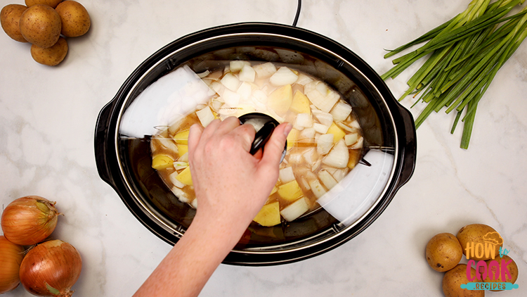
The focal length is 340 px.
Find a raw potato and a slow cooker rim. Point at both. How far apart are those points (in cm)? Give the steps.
Raw potato: pixel (478, 238), depth ~ 51.6 cm
Slow cooker rim: pixel (166, 56), depth ~ 42.4 cm
Gap in the image plane ~ 51.4 cm
Depth gap = 51.6 - 42.4 = 9.2 cm
Total distance = sqrt(gap in the image plane**2 + depth gap**2) = sqrt(51.4**2 + 9.2**2) = 52.2 cm
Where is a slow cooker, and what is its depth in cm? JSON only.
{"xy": [280, 51], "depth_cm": 45.6}
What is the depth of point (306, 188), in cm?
45.6
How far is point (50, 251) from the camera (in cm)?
51.0
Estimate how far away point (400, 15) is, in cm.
56.1
